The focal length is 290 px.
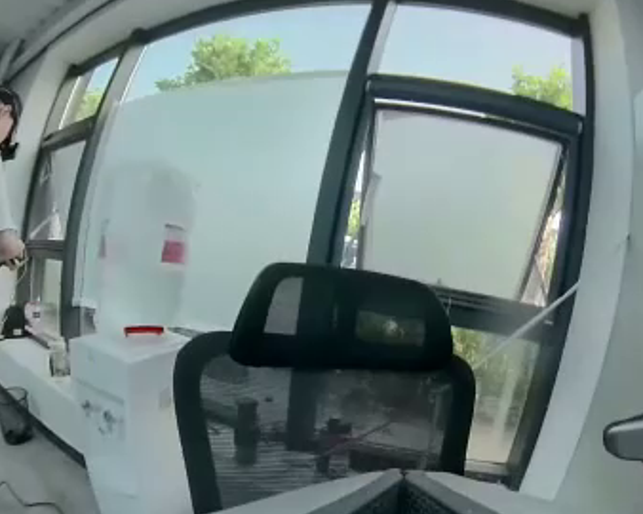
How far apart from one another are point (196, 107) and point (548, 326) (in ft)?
6.211

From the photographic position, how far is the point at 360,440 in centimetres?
39.3

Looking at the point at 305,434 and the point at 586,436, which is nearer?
the point at 305,434

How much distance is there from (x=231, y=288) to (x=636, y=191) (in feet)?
4.787

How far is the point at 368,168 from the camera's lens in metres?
1.253

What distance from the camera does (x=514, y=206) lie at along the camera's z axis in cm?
103.4

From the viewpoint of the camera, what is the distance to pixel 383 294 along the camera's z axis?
465mm

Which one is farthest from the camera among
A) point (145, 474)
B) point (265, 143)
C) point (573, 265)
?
point (265, 143)

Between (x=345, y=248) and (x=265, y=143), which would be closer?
(x=345, y=248)

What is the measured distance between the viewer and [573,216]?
81.7 cm

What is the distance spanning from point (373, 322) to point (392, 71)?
3.873 feet

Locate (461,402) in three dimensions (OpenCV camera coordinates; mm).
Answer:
(257, 268, 443)

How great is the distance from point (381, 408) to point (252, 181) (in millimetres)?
1096

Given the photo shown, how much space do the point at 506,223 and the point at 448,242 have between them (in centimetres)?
26.3

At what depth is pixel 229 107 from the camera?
4.633 ft

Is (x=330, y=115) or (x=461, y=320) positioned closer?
(x=461, y=320)

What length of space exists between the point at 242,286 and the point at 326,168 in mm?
567

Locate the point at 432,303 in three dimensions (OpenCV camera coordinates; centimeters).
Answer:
(18.4, 7.3, 45.0)

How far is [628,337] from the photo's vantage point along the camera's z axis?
17.06 inches

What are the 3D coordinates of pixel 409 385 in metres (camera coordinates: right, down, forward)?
(0.150, 0.222, 0.448)

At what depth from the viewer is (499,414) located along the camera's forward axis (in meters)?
0.915

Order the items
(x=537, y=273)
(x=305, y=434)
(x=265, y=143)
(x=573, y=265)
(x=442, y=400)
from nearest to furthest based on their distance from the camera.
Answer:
1. (x=305, y=434)
2. (x=442, y=400)
3. (x=573, y=265)
4. (x=537, y=273)
5. (x=265, y=143)

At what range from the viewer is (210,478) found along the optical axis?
33.7cm
